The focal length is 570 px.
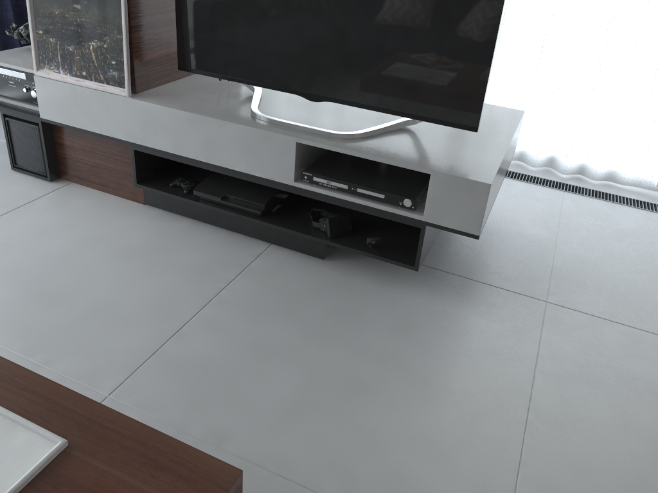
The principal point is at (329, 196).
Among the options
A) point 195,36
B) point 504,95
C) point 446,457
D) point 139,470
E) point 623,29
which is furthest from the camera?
point 504,95

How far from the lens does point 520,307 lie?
204cm

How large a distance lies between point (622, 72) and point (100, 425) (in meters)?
2.82

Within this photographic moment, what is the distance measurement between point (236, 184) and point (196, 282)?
466mm

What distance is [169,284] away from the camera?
2.01 meters

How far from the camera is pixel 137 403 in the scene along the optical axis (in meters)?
1.53

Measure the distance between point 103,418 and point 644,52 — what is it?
287cm

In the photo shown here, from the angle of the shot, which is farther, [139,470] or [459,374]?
[459,374]

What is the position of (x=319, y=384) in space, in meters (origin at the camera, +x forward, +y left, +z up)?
(1.64, 0.03, -0.54)

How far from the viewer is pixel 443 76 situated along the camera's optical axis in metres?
1.89

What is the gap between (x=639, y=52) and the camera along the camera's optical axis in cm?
280

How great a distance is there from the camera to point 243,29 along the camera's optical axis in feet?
6.99

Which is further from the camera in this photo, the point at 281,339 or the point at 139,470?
the point at 281,339

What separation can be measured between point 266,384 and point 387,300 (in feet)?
1.89

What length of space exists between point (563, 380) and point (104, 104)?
1951mm

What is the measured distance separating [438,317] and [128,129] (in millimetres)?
1412

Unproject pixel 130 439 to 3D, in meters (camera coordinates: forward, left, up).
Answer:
(1.03, 0.36, -0.44)

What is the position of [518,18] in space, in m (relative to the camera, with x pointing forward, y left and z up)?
(2.98, -0.99, 0.93)

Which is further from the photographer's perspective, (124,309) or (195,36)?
(195,36)

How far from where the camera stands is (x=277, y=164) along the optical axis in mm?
2057

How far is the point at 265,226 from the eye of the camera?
227cm

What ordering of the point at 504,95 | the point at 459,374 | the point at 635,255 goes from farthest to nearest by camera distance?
1. the point at 504,95
2. the point at 635,255
3. the point at 459,374

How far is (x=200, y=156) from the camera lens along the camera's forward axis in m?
2.19
